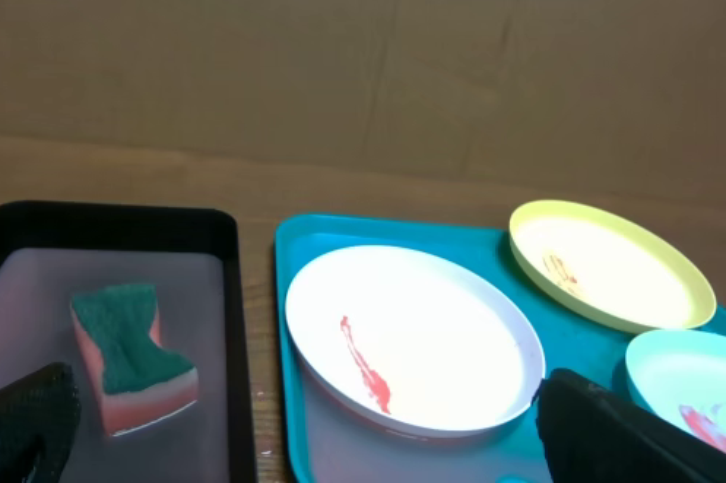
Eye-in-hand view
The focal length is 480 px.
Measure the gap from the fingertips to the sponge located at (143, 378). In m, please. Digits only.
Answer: 0.194
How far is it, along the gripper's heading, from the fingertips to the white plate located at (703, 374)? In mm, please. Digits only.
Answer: 204
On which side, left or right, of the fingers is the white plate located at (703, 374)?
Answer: right
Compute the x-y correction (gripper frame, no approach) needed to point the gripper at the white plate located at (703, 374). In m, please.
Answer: 0.303 to the right, then 0.193 down
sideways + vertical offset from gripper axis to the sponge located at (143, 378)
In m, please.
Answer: 0.091 to the left, then 0.119 down
